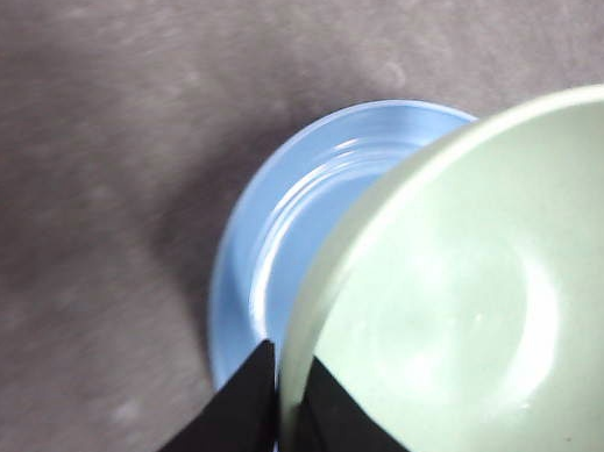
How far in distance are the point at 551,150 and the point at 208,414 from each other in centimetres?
10.6

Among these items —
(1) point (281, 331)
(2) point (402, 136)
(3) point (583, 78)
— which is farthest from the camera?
(3) point (583, 78)

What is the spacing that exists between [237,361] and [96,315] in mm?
62

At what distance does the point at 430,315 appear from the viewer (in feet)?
0.527

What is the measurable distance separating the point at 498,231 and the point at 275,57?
0.160 m

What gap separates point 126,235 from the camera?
0.226 m

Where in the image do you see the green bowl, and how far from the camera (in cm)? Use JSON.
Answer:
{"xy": [473, 309], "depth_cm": 16.3}

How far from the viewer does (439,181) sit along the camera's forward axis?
0.463 feet

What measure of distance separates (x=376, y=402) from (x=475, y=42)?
24.1 cm

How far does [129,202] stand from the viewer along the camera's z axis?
0.753ft

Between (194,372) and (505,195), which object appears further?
(194,372)

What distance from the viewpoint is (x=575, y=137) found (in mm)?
132

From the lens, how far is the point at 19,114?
22.1 cm

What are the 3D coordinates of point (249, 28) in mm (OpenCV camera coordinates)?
(-27, -100, 268)

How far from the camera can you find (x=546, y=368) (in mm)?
164

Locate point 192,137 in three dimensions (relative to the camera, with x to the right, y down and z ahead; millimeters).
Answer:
(-51, -41, 245)

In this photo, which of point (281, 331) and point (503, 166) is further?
point (281, 331)

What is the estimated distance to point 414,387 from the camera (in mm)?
159
